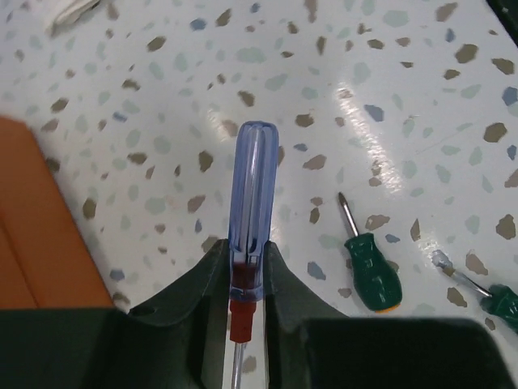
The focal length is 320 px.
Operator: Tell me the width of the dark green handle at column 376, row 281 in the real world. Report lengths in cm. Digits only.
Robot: 3.0
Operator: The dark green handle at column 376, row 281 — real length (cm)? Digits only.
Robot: 5.9
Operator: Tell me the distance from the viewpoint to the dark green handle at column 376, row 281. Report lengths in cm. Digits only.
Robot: 23.6
